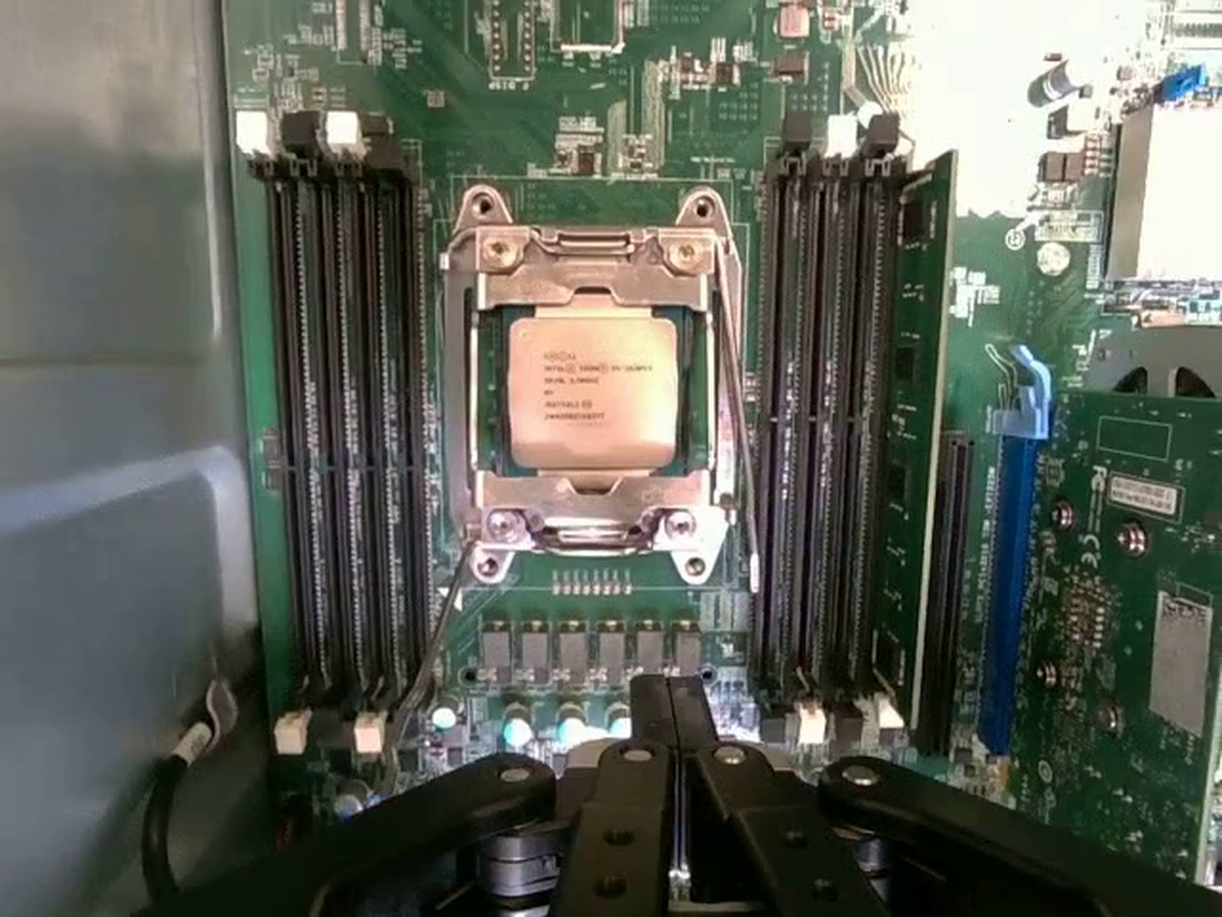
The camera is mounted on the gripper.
- width of the cpu in scene: 44 millimeters
- the cpu distance from viewpoint: 191 millimeters
